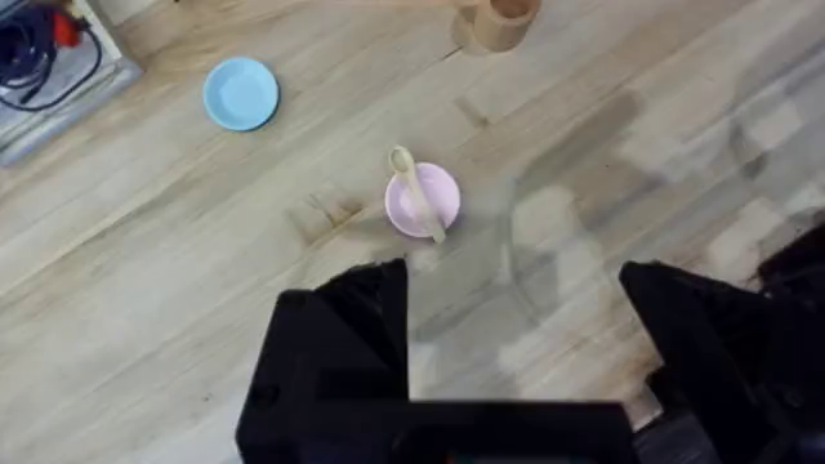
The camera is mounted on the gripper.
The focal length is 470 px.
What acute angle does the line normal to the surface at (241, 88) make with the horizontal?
88°
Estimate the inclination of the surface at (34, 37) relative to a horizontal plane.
5°
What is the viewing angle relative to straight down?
4°
